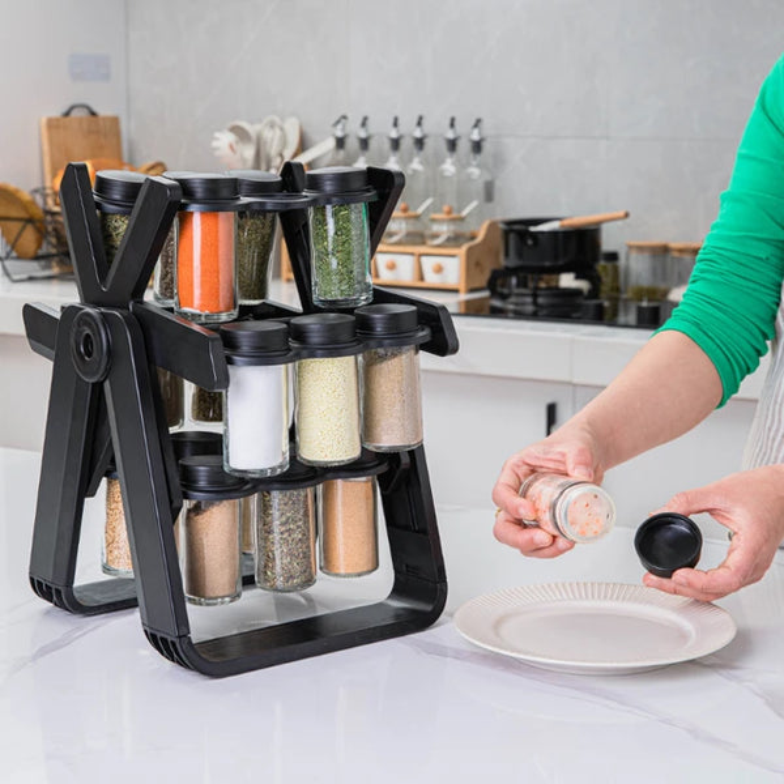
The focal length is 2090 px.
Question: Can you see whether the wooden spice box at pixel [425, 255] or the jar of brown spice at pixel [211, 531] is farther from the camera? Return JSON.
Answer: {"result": "wooden spice box"}

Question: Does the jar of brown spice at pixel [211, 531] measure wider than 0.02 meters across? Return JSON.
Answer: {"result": true}

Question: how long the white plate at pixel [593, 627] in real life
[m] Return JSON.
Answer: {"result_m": 0.19}

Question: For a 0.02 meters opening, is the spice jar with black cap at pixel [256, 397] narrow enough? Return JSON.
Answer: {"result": false}

